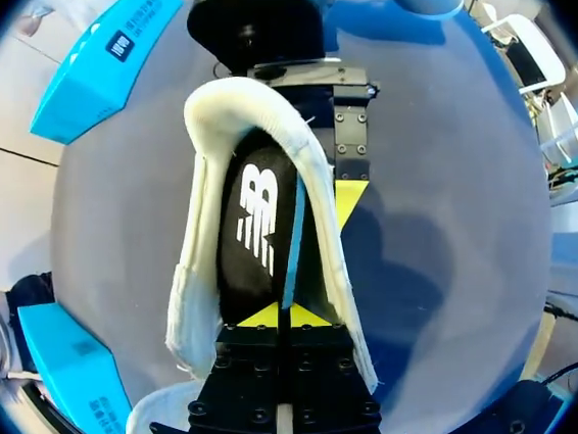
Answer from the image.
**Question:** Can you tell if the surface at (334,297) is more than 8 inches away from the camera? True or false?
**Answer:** False

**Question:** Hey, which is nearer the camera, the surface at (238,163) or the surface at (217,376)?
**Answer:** The surface at (217,376)

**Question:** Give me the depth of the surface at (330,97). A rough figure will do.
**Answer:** 5 inches

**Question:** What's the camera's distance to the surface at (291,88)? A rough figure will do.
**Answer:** 5 inches

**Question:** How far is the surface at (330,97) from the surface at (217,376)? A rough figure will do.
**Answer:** 6 inches

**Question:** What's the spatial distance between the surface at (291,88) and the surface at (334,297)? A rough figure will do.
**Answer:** 5 inches

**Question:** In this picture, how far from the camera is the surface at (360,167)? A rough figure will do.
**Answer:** 5 inches

